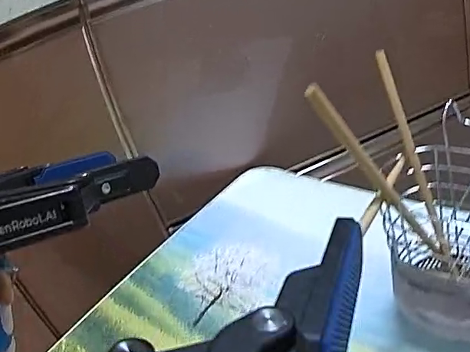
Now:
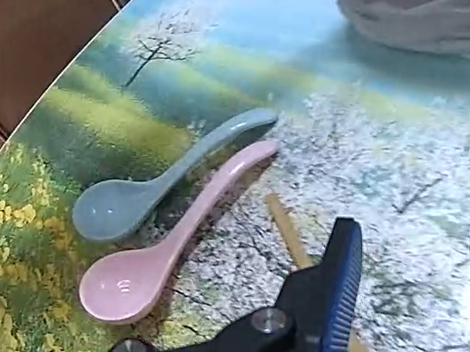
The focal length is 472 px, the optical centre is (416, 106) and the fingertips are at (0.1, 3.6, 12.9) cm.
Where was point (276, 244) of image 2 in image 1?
out of view
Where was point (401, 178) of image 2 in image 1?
out of view
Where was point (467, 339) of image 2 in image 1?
out of view
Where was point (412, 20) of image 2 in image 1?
[460, 327]
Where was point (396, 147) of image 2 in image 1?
out of view
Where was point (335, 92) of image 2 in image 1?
out of view
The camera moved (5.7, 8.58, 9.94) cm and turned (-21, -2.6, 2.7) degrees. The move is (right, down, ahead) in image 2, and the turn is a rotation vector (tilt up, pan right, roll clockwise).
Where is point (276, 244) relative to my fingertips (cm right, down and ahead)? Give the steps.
In image 1: out of view, so can't triangulate
Estimated depth ≈ 23.0 cm
Right of the camera ≈ -7.3 cm
Down from the camera ≈ 7.2 cm
Offset = (right, down, depth) - fingertips = (-7.3, 7.2, 23.0) - (0.1, 3.6, 12.9) = (-7.4, 3.6, 10.1) cm
Would the fingertips close on that exact spot? no
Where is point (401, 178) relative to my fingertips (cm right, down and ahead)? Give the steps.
In image 1: out of view, so can't triangulate
Estimated depth ≈ 24.4 cm
Right of the camera = (x - centre x) * depth / focal length = (401 - 416) * 24.4 / 472 = -0.8 cm
Down from the camera = (y - centre y) * depth / focal length = (178 - 106) * 24.4 / 472 = 3.7 cm
Offset = (right, down, depth) - fingertips = (-0.8, 3.7, 24.4) - (0.1, 3.6, 12.9) = (-0.9, 0.1, 11.5) cm
Would the fingertips close on that exact spot? no
